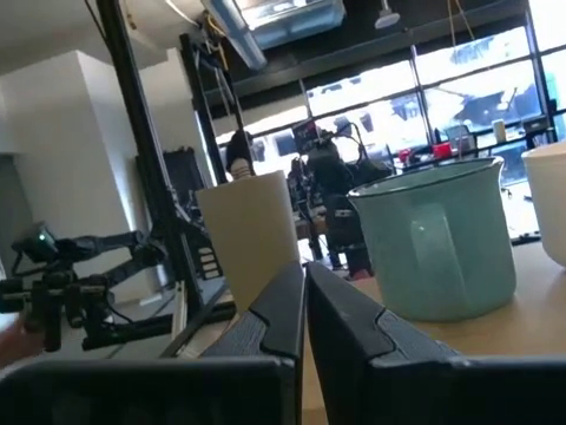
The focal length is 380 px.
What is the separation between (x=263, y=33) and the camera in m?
4.223

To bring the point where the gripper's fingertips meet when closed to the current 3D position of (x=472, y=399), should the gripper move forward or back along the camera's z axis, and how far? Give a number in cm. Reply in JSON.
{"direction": "back", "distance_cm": 7.3}

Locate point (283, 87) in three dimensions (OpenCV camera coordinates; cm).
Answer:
(0.5, -152.4, 470.3)

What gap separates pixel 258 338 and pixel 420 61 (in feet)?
16.566

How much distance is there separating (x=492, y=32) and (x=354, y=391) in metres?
5.363

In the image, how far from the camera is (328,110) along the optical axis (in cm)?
467.3

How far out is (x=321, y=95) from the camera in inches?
183.62

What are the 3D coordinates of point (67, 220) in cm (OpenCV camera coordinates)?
(-243.6, 8.6, 428.3)

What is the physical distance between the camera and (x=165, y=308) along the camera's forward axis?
936 mm

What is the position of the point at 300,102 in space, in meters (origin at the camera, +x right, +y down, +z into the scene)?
(0.207, -1.350, 4.706)

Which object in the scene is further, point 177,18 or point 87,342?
point 177,18

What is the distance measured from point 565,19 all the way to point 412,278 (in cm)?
536.1

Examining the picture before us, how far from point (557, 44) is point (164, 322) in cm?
515.4

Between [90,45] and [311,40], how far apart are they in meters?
2.529

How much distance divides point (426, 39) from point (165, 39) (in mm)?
3045

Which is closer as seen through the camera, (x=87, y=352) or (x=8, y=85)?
(x=87, y=352)

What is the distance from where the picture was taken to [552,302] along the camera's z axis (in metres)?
0.251

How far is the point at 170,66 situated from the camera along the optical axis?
4.663m

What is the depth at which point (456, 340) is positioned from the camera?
0.234 metres

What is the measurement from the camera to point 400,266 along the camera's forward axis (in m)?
0.269

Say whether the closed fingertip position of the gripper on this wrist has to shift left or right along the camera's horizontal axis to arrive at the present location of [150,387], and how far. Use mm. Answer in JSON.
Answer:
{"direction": "left", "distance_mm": 21}

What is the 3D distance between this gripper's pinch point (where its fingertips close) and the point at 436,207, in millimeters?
168

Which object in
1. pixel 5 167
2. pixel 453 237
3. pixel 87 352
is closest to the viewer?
pixel 453 237

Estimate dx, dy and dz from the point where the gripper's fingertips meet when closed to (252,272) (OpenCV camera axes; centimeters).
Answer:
(-3.3, 2.9, 19.6)

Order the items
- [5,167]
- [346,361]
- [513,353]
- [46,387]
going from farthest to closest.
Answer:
[5,167] → [513,353] → [346,361] → [46,387]

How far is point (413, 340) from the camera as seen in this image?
6.4 cm
